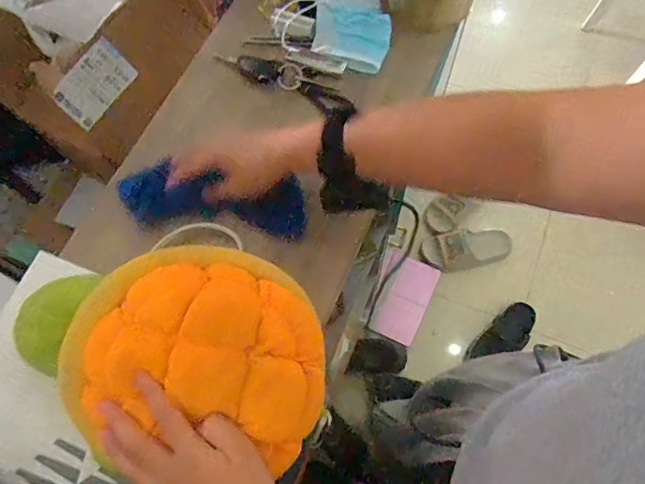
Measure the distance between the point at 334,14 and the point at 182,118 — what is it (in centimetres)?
24.3

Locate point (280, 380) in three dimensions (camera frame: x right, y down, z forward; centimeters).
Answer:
(-3.4, 11.3, 36.9)

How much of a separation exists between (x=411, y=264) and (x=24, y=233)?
3.437ft

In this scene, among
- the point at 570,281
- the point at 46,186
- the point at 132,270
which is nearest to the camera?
the point at 132,270

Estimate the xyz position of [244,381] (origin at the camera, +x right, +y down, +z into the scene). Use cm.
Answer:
(-6.2, 11.1, 36.2)

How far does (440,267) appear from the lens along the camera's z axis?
57.68 inches

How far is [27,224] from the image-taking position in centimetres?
100.1

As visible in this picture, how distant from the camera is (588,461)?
18.1 centimetres

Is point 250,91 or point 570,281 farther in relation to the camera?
point 570,281

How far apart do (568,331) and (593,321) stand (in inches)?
3.03

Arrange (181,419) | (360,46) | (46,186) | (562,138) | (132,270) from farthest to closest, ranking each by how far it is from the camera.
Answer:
1. (46,186)
2. (360,46)
3. (132,270)
4. (181,419)
5. (562,138)

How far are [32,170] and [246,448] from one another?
938 mm

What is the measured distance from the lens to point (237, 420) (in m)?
0.358

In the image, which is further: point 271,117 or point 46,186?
point 46,186

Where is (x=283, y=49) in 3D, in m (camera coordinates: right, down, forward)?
(-0.051, -0.253, 0.597)

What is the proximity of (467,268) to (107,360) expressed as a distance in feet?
4.114

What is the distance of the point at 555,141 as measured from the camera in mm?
318

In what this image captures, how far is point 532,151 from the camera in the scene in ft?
1.077

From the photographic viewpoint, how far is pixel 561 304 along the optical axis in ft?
4.536

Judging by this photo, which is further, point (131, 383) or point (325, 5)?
point (325, 5)

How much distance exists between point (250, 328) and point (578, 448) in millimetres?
238

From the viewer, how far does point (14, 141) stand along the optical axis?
3.225ft

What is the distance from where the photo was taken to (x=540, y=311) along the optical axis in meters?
1.411
